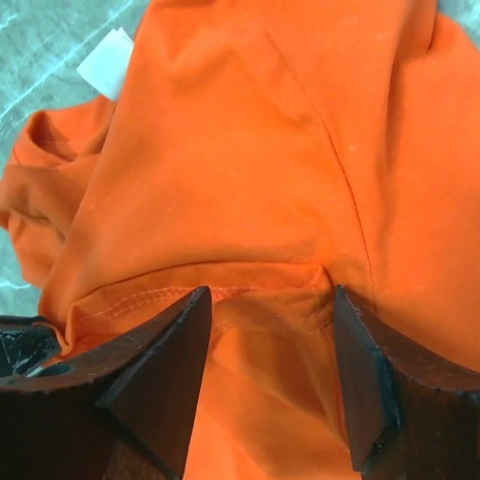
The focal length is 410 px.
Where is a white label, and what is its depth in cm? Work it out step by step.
Location: (106, 64)
Opposite edges: (95, 46), (125, 74)
Size in pixels = √((125 − 95)² + (74 − 46)²) = 41 px
True size ≈ 1.7 cm
Distance from the camera = focal length × true size ÷ size in pixels = 410 × 1.7 ÷ 41 = 17.0 cm
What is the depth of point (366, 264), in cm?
13.8
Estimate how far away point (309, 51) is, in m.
0.13
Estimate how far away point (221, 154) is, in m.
0.15
